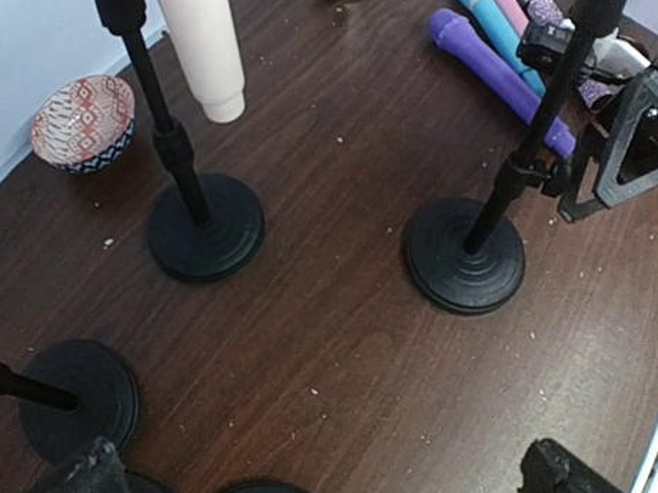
### From the camera's view, if the gripper moved a little rightward, would the space between it and the cream microphone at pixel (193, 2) get smaller or larger?
(A) larger (B) smaller
A

### If the cream microphone were pushed farther away from the gripper in the camera view, which side of the gripper would it end up on, right or left?
(A) right (B) left
B

